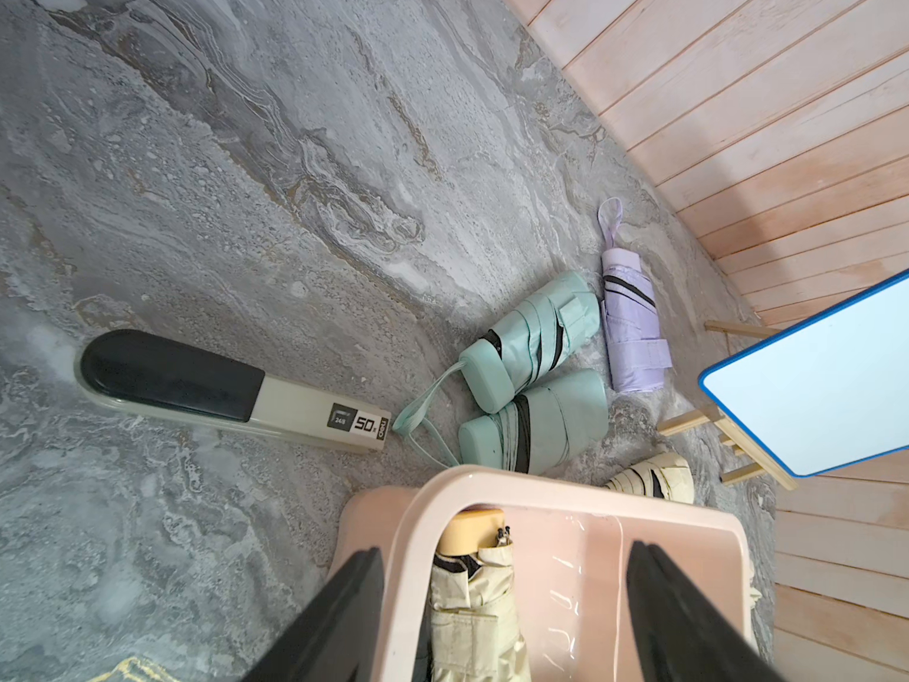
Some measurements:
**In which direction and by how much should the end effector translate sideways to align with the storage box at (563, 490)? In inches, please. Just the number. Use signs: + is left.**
-1.1

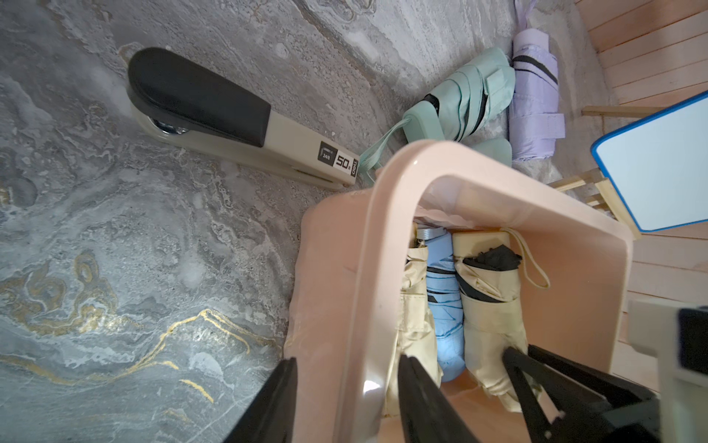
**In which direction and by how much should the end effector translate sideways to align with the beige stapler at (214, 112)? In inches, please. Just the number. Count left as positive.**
2.7

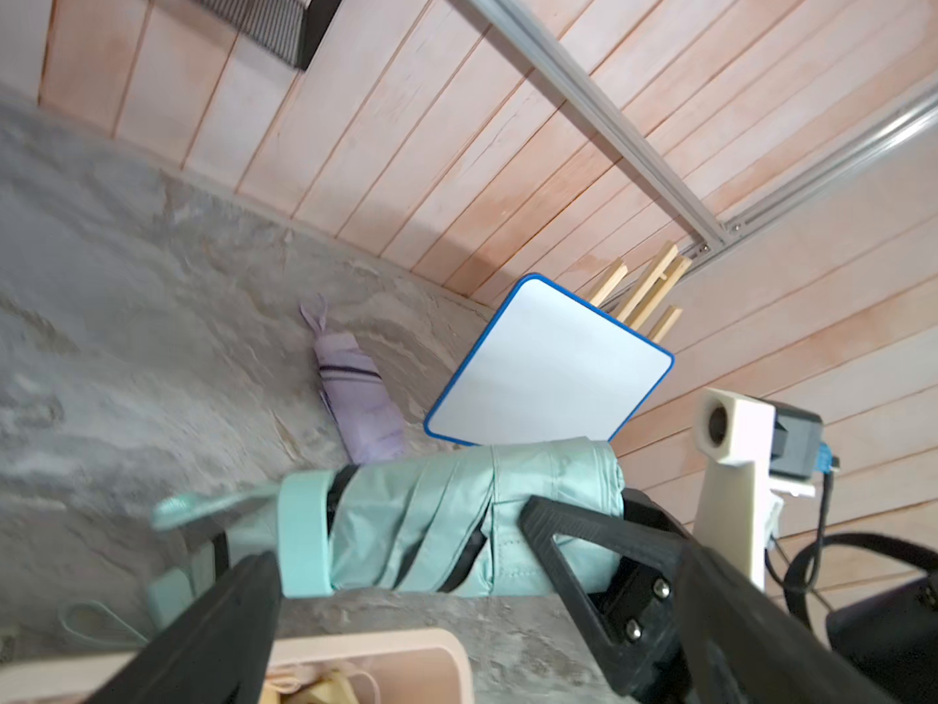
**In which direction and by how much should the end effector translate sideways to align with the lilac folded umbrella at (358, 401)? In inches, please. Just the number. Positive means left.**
5.4

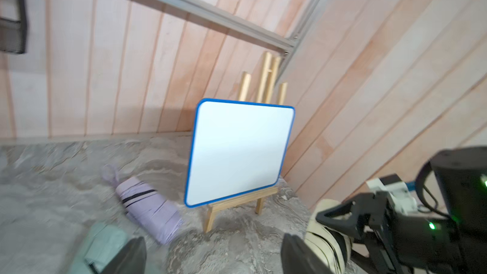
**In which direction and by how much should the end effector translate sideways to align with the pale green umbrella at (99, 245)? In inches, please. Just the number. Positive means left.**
7.5

